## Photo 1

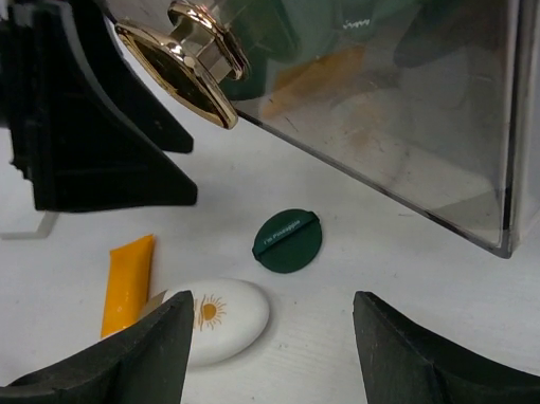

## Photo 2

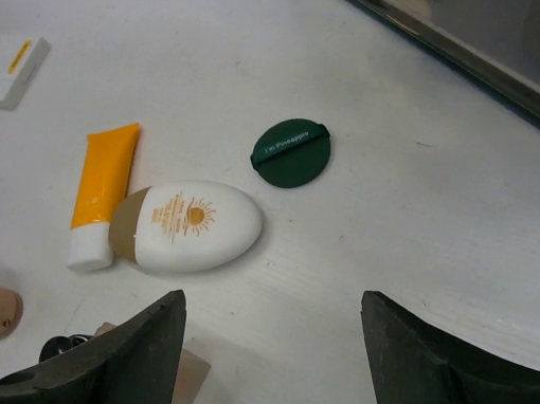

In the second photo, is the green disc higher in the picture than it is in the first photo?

yes

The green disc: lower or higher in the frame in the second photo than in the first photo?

higher

